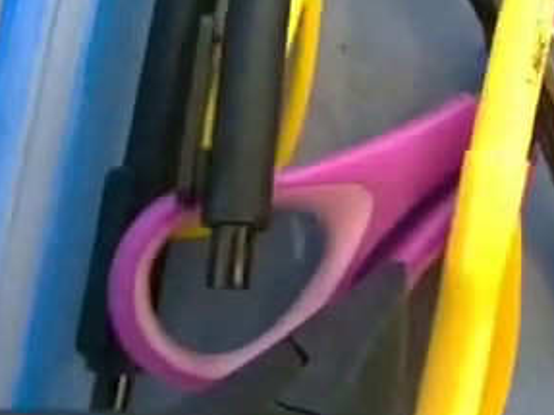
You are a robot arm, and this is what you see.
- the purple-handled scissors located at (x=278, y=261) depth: 12.2 centimeters.
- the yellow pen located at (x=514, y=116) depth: 9.8 centimeters.
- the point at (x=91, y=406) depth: 11.7 centimeters.
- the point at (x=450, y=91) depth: 12.8 centimeters.
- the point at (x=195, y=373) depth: 11.1 centimeters.
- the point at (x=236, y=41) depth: 10.7 centimeters.
